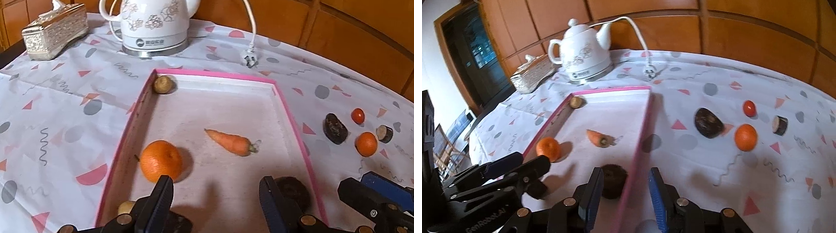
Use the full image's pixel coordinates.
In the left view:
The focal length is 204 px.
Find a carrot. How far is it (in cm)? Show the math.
Pixel: (229, 142)
Endpoints: (209, 137), (257, 151)
Span in pixels = sqrt((257 - 209)^2 + (151 - 137)^2) = 50 px
Physical span ≈ 5.9 cm
Distance from the camera = focal length * physical span / span in pixels = 204 * 5.9 / 50 = 24.1 cm
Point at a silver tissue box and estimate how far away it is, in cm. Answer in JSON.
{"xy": [55, 31], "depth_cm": 33.8}
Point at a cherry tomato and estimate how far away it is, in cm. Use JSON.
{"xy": [357, 116], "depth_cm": 32.2}
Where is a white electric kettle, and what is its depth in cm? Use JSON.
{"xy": [155, 14], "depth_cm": 32.4}
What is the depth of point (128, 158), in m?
0.20
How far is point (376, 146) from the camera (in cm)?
25.2
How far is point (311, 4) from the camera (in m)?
0.40
